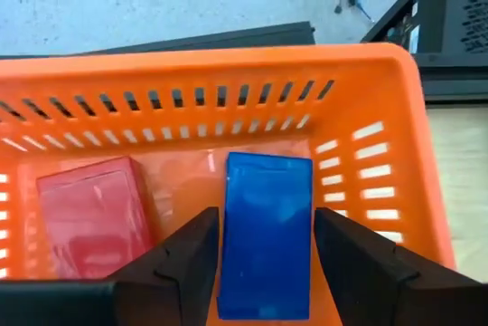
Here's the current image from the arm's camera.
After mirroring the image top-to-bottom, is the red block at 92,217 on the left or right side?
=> Left.
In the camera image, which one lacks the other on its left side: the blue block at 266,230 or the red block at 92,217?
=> The red block.
